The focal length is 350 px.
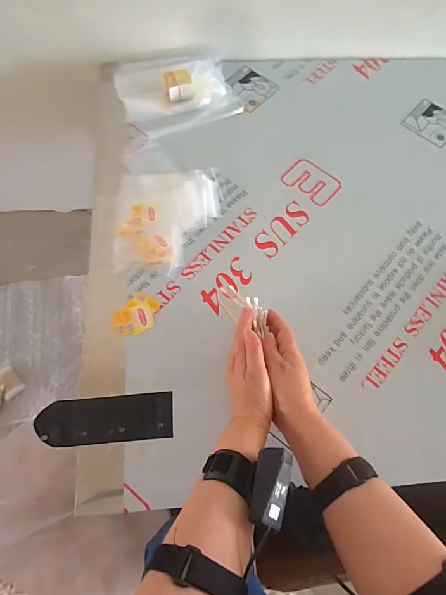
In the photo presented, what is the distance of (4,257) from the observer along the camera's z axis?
1071 mm

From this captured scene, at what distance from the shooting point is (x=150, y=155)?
63.0 centimetres

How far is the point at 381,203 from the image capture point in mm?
605

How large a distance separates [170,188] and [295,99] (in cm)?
31.8

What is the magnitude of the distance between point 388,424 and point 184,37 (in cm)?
87.9

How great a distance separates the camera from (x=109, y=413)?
478 millimetres

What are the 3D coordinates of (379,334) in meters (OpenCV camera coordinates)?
(0.234, 0.056, 0.519)

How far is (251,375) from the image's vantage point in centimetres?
42.0

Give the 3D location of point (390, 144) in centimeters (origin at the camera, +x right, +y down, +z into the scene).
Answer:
(31.0, -27.9, 65.6)

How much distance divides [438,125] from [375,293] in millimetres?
382

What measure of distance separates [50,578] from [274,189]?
0.731 m

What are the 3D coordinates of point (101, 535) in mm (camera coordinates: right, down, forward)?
(-209, 411, 600)

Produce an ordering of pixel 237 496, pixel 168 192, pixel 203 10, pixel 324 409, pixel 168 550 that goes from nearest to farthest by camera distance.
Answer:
pixel 168 550 → pixel 237 496 → pixel 324 409 → pixel 168 192 → pixel 203 10

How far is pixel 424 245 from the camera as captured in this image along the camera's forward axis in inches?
22.67

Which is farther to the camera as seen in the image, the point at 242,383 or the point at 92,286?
the point at 92,286

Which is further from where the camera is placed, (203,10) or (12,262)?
(12,262)

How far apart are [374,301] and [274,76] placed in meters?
0.486

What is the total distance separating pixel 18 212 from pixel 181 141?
0.707 metres

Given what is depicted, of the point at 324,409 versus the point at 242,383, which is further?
the point at 324,409

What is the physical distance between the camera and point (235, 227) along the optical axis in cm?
58.6

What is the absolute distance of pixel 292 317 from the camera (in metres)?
0.528

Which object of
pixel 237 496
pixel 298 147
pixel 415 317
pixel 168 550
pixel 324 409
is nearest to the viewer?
pixel 168 550

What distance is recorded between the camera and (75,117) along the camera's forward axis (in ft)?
3.030
